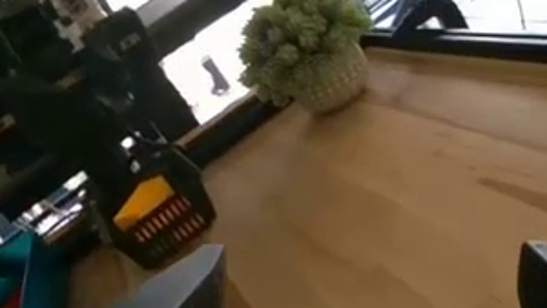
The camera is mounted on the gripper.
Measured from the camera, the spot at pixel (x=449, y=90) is 0.558 metres away.
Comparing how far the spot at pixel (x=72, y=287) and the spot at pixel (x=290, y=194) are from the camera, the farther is the spot at pixel (x=72, y=287).
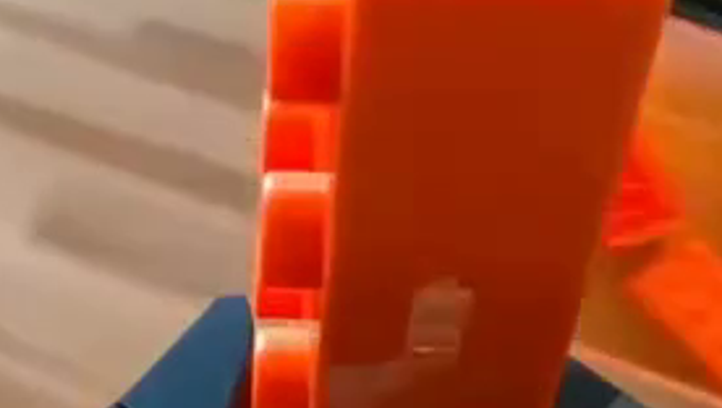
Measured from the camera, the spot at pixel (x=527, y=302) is 0.068 metres away.
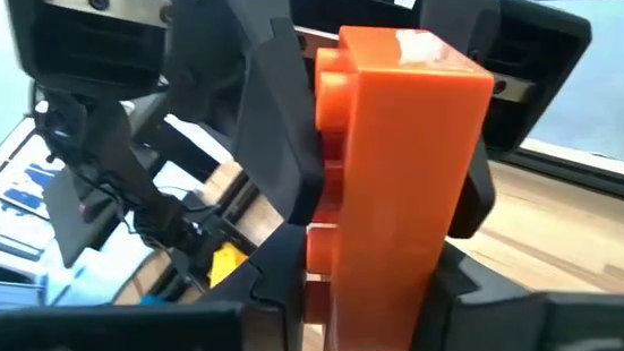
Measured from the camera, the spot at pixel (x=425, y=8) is 0.112 metres away.
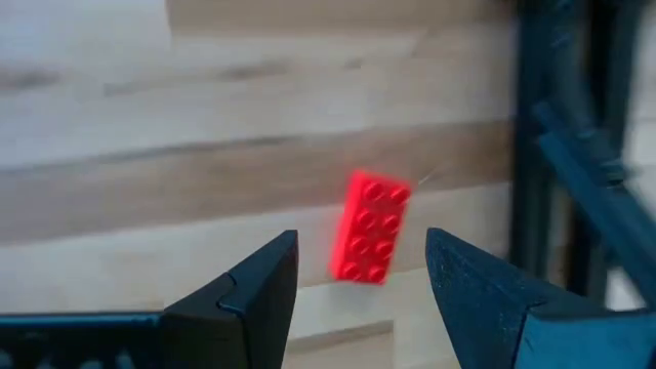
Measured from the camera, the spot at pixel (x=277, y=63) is 0.187 metres away.
